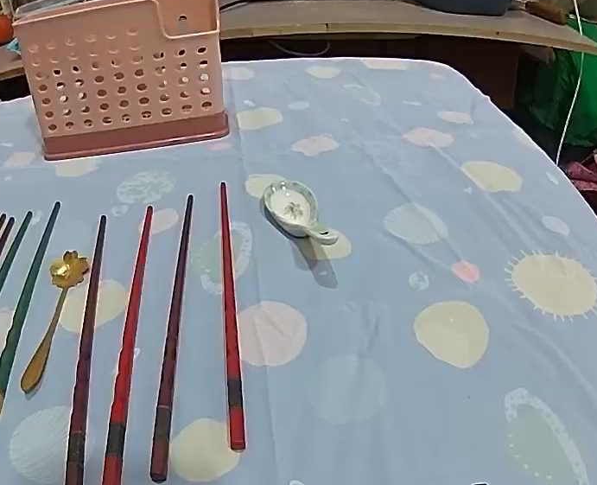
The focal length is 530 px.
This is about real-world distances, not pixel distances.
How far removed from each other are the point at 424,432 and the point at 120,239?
0.816 ft

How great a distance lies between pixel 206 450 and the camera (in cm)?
23.5

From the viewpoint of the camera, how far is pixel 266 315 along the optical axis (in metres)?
0.307

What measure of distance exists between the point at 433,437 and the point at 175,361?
0.141 metres

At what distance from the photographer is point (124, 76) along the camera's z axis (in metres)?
0.454

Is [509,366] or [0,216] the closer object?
[509,366]

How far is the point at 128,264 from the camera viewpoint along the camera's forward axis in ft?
1.149

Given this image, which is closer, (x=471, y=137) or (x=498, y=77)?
(x=471, y=137)

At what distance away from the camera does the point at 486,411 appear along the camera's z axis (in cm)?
25.1

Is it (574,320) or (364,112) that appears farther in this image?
(364,112)

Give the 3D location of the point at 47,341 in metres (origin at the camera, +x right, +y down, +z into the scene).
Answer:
(-0.150, 0.055, 0.292)

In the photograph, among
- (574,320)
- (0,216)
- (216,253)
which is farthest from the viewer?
(0,216)

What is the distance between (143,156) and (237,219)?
145mm

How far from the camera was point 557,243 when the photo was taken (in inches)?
14.32

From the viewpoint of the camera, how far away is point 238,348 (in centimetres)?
28.5

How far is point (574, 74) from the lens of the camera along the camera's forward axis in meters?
0.931

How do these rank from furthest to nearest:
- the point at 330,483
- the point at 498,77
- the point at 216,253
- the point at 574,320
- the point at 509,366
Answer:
the point at 498,77 > the point at 216,253 > the point at 574,320 > the point at 509,366 > the point at 330,483

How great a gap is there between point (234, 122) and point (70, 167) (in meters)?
0.167

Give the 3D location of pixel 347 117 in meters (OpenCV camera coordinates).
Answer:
(0.051, -0.128, 0.536)

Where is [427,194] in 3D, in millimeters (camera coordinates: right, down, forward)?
(101, -40, 413)

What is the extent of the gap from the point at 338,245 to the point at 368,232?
26mm

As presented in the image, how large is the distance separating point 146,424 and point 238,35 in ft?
2.273

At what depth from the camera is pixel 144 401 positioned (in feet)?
0.844
